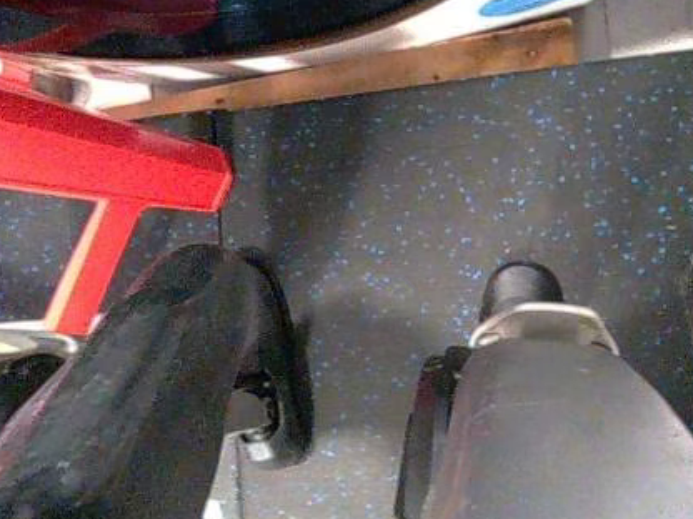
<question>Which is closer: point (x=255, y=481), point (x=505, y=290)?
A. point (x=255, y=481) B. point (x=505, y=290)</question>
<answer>B</answer>
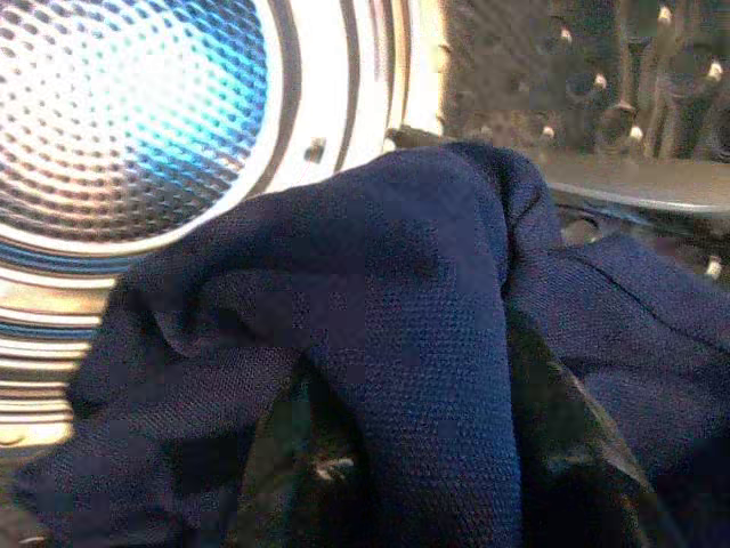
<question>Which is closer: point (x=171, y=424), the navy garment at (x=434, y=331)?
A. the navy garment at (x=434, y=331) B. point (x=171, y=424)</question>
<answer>A</answer>
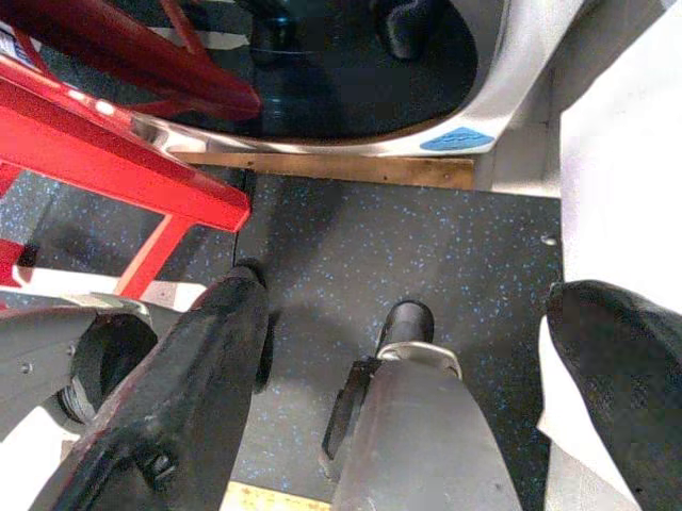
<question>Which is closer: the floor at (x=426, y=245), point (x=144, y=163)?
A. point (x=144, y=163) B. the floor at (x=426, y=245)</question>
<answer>A</answer>
